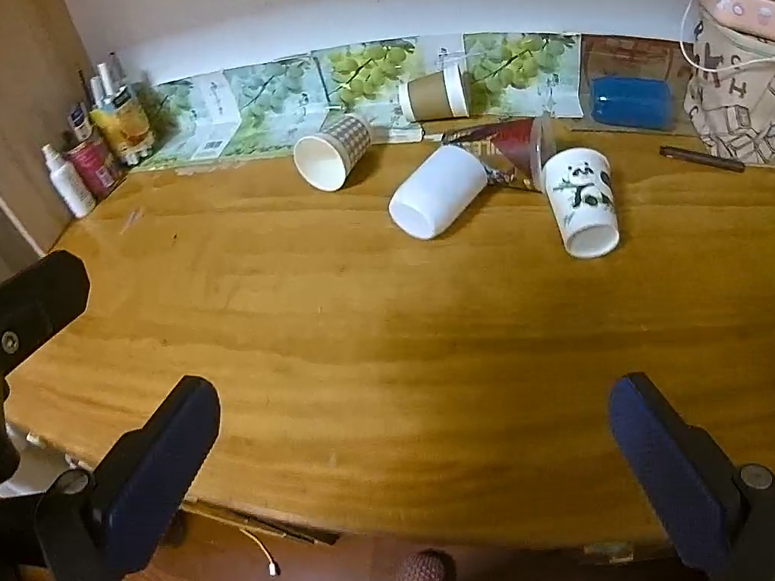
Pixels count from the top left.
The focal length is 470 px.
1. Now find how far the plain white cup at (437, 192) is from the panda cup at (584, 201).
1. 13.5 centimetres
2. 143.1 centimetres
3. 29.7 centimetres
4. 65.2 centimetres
1. 13.5 centimetres
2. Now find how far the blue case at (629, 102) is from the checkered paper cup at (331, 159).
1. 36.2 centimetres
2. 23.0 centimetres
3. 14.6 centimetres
1. 36.2 centimetres
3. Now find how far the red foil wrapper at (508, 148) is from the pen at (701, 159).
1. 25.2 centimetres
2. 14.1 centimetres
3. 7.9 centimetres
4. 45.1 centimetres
1. 25.2 centimetres
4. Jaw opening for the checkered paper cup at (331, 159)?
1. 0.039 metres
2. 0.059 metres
2. 0.059 metres
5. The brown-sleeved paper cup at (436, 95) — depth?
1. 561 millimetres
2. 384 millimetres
1. 561 millimetres
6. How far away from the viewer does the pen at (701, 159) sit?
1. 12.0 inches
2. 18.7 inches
2. 18.7 inches
